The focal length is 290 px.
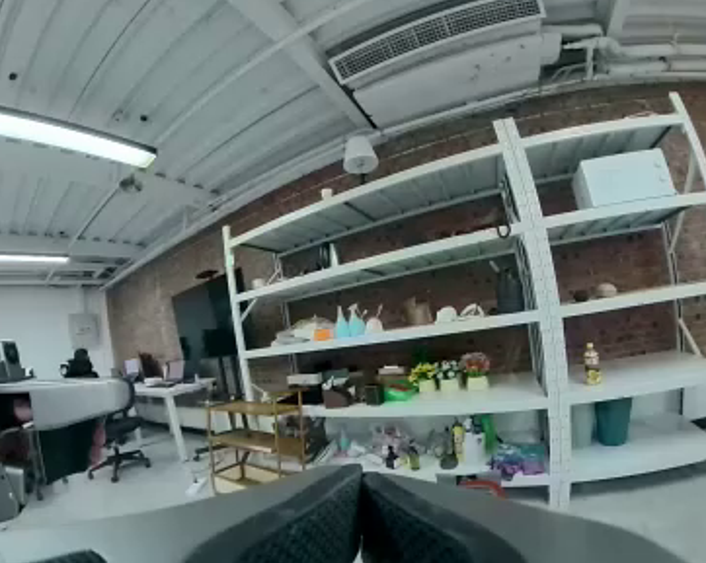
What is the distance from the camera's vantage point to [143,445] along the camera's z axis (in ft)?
9.944

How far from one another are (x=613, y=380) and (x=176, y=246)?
4.613 meters

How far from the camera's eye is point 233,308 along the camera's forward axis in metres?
2.174

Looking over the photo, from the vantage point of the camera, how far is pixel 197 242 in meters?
3.491

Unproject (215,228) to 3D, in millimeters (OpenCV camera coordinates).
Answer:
(-1587, -640, 3334)

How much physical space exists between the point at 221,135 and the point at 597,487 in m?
3.756

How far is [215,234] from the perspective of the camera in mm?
3332

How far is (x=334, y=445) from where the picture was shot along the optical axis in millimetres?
1951

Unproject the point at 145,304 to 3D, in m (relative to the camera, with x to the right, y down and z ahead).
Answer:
(-3.220, 0.267, 4.119)

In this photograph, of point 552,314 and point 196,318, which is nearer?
point 552,314

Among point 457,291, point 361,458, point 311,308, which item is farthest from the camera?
point 311,308

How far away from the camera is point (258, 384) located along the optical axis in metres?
2.909

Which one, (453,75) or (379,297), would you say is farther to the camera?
(379,297)

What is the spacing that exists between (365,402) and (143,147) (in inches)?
92.52

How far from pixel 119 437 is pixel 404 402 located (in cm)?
294.1

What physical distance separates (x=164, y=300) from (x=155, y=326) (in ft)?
1.621

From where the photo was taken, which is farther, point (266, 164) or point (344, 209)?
point (266, 164)

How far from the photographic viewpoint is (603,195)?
46.70 inches

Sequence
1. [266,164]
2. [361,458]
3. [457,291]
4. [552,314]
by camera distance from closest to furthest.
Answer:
[552,314] → [361,458] → [457,291] → [266,164]

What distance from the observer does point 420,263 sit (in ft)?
6.736

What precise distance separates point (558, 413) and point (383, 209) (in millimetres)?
1684

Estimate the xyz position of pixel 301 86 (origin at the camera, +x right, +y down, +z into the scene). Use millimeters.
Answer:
(-390, -1477, 2095)

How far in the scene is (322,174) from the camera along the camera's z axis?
2660 mm
